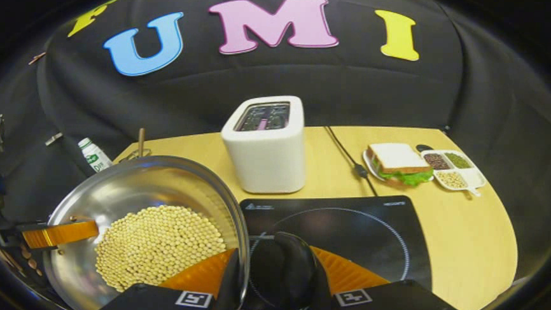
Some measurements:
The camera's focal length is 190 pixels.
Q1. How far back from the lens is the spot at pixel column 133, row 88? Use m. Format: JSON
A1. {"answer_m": 0.603}

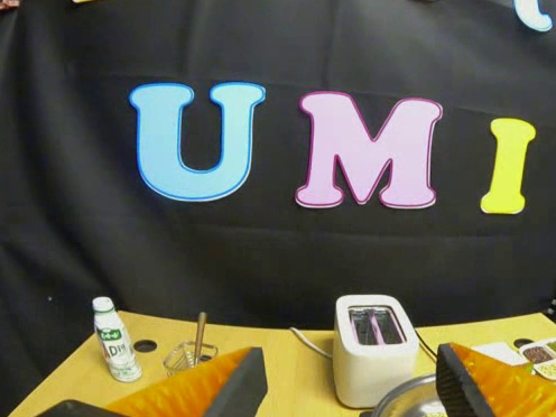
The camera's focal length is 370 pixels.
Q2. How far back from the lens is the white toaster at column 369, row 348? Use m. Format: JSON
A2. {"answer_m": 0.497}

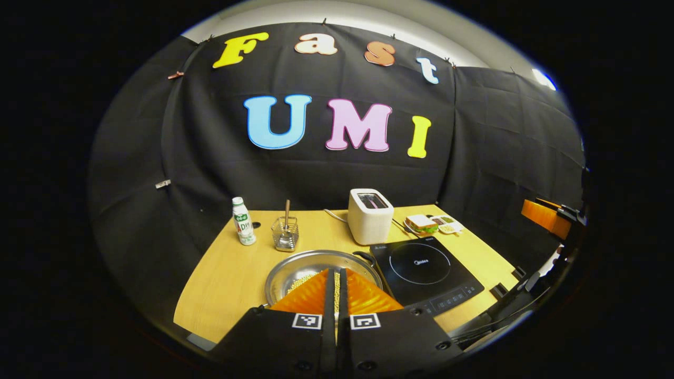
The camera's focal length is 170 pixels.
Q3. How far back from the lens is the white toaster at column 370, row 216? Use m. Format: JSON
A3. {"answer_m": 0.540}

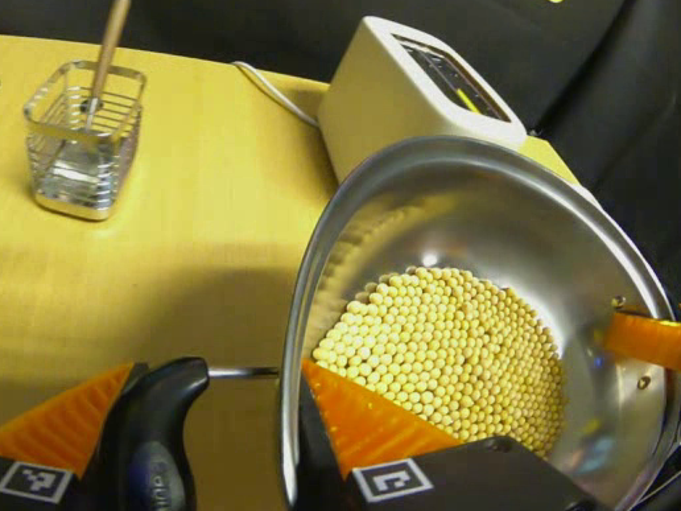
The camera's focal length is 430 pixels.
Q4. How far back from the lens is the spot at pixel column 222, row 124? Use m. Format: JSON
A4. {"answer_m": 0.436}

